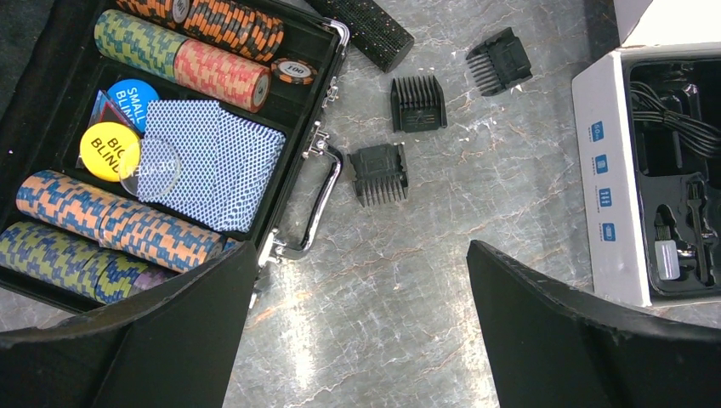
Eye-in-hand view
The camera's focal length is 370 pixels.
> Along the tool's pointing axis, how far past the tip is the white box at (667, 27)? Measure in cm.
21.7 centimeters
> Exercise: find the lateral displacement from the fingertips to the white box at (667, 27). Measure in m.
right 0.246 meters
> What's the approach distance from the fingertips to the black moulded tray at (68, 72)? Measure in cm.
19.0 centimeters
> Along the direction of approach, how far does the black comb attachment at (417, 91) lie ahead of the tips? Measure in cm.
21.5 centimeters
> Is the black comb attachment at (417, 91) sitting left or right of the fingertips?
right
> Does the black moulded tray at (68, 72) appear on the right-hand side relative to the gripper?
no
